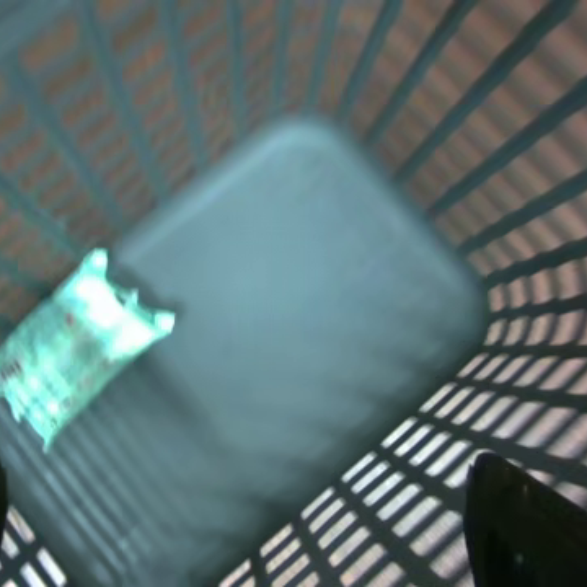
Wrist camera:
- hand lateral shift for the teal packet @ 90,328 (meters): left 0.09
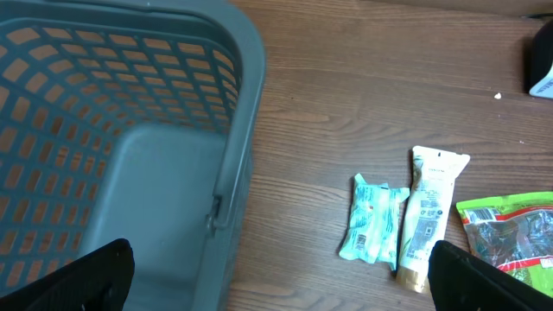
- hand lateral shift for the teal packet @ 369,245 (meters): right 0.13
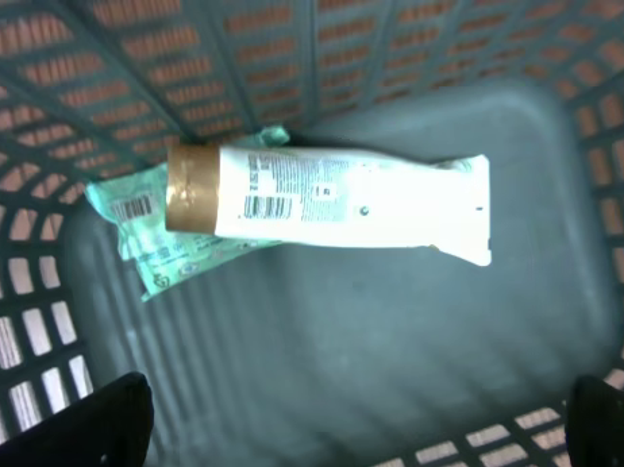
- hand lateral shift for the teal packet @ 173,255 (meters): left 0.11
